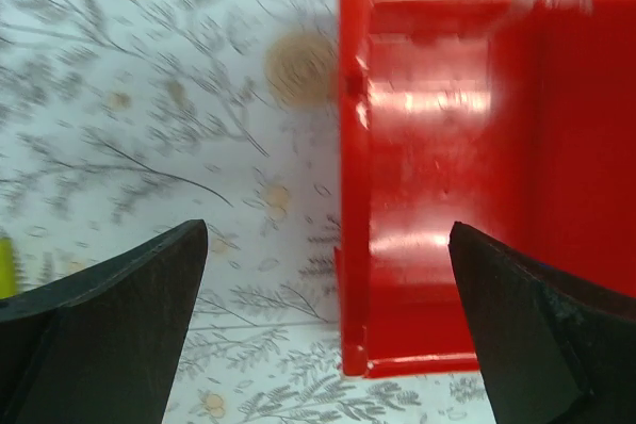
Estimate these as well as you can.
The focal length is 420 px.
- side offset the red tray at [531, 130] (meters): right: 0.10
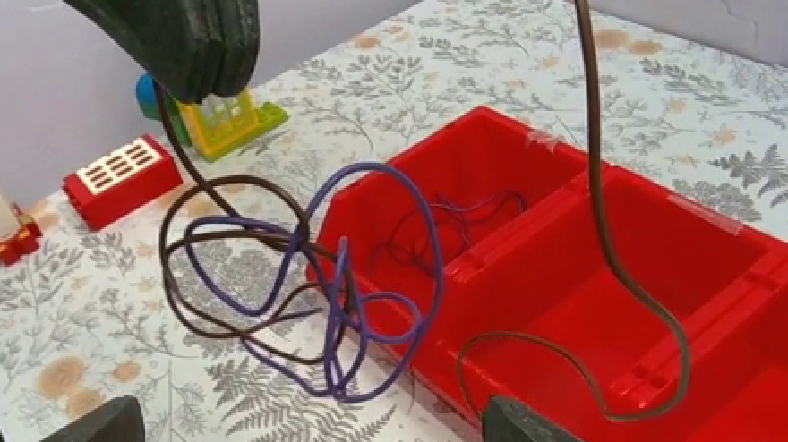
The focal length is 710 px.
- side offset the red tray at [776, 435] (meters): right: 0.25
